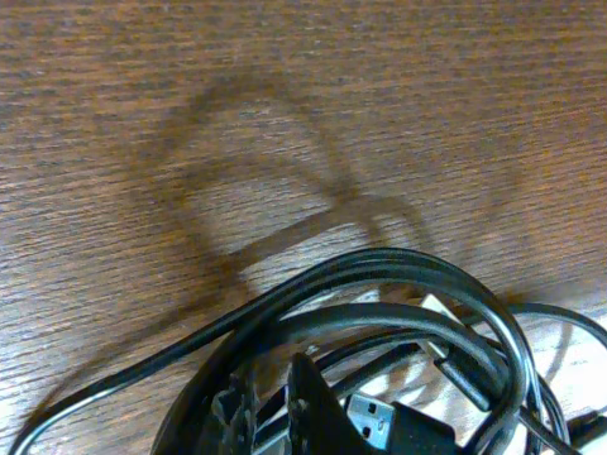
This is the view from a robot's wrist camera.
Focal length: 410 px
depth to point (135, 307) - 8.5 cm.
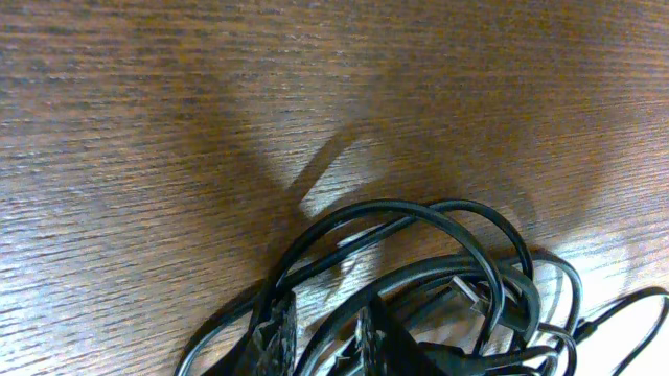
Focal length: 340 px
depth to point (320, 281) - 9.8 cm.
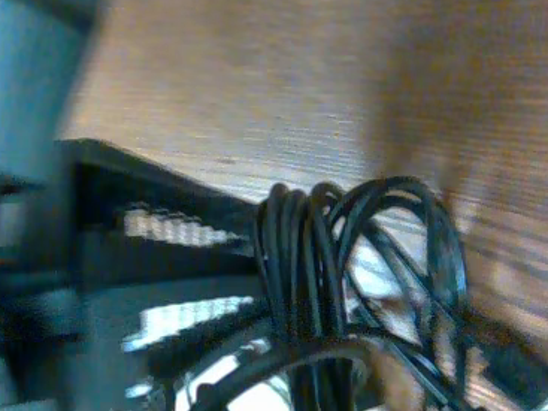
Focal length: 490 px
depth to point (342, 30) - 19.2 cm.
